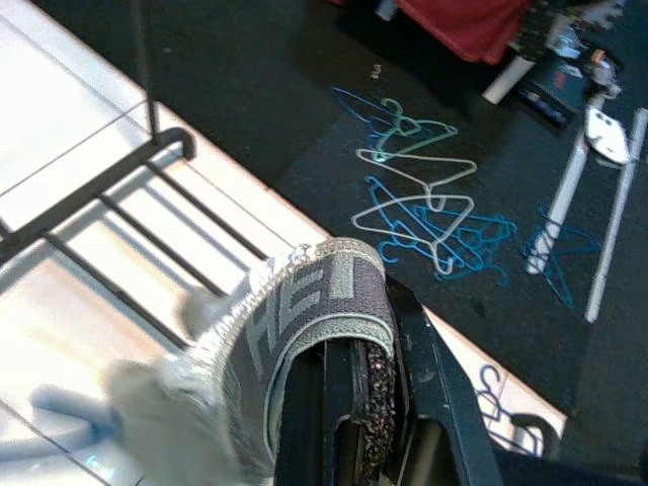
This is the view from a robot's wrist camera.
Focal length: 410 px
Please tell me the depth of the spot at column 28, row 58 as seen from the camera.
The z-distance from the camera to the spot at column 28, row 58 is 88.9 cm.
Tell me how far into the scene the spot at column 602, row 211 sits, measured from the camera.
The distance between the camera and the spot at column 602, row 211 comes out to 129.0 cm.
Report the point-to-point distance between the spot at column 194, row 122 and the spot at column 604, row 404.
Measured point to point, the spot at column 194, row 122 and the spot at column 604, row 404 are 118.9 cm apart.
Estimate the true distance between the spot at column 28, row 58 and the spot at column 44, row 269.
The actual distance between the spot at column 28, row 58 and the spot at column 44, row 269 is close to 49.6 cm.
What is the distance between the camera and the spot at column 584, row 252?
Looking through the camera, the spot at column 584, row 252 is about 118.8 cm away.
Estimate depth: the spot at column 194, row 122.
The camera is separated from the spot at column 194, row 122 by 95.1 cm.
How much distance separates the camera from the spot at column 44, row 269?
The spot at column 44, row 269 has a depth from the camera of 72.3 cm.
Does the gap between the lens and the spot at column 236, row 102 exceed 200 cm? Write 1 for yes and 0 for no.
0
